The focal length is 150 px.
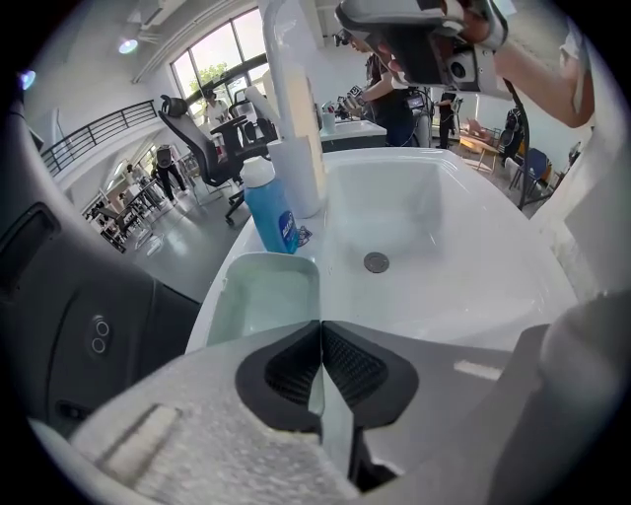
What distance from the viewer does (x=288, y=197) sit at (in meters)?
0.197

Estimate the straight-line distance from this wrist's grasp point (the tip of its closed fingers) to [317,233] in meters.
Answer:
0.115

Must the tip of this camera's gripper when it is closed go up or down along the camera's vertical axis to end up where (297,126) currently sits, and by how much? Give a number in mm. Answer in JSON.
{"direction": "up", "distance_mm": 208}

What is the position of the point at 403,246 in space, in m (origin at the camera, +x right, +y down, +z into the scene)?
(0.211, -0.003, 0.336)

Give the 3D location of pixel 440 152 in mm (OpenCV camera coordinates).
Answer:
(343, -267, 304)

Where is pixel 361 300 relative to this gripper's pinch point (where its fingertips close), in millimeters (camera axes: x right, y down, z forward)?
(78, 53, 171)

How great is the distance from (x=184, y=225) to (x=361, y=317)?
2338mm

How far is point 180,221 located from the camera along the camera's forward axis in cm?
172.3

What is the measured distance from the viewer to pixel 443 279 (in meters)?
0.263

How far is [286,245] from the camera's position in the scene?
0.537 ft

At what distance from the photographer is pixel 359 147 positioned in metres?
0.754

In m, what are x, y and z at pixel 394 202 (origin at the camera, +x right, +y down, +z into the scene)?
(0.214, -0.124, 0.378)

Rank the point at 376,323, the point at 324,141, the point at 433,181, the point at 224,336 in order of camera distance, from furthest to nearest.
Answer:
the point at 324,141, the point at 433,181, the point at 376,323, the point at 224,336

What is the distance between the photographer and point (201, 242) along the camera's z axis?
4.095 feet

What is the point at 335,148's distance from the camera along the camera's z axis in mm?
781

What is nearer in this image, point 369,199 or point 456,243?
point 456,243

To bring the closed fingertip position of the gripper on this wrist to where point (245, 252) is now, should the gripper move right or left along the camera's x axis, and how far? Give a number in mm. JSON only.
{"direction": "left", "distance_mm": 93}

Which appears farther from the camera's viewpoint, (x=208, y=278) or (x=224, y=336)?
(x=208, y=278)

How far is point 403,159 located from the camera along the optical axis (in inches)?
12.54

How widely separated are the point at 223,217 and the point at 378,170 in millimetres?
1581

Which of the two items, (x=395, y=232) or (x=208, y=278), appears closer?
(x=395, y=232)

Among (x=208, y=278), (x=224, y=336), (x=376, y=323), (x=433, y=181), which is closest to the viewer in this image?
(x=224, y=336)

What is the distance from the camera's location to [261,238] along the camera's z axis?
149 mm

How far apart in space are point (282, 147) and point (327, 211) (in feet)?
0.374

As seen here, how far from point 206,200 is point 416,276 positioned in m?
2.571

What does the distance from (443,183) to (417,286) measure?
257 millimetres

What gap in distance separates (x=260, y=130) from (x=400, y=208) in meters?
2.050
